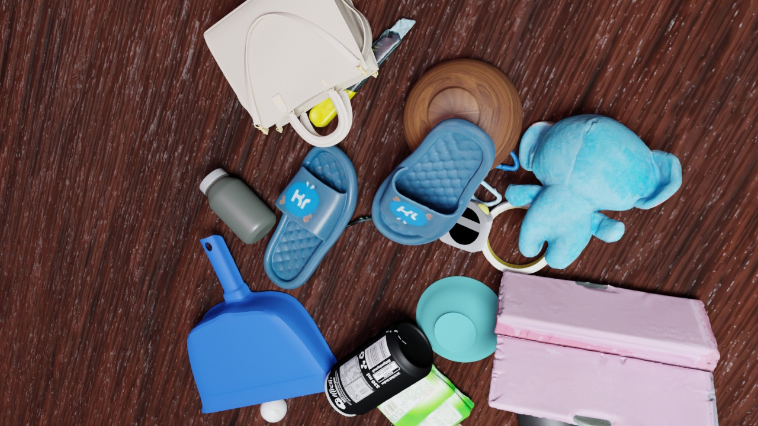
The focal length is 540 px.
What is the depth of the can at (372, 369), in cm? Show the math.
Edges: (329, 402), (426, 337)
True span ≈ 15.7 cm
Span in the image = sqrt((426 - 329)^2 + (402 - 337)^2) = 117 px
Depth = focal length * true span / span in the image = 540 * 15.7 / 117 = 72.5 cm
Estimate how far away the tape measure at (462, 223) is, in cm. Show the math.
Edges: (484, 204), (450, 245)
True span ≈ 6.8 cm
Span in the image = sqrt((484 - 450)^2 + (245 - 204)^2) = 53 px
Depth = focal length * true span / span in the image = 540 * 6.8 / 53 = 69.3 cm
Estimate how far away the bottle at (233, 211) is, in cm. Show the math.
Edges: (207, 175), (265, 235)
True span ≈ 11.9 cm
Span in the image = sqrt((265 - 207)^2 + (235 - 175)^2) = 83 px
Depth = focal length * true span / span in the image = 540 * 11.9 / 83 = 77.4 cm
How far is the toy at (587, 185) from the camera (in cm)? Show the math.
Edges: (505, 191), (676, 191)
True span ≈ 19.3 cm
Span in the image = 676 - 505 = 171 px
Depth = focal length * true span / span in the image = 540 * 19.3 / 171 = 60.9 cm
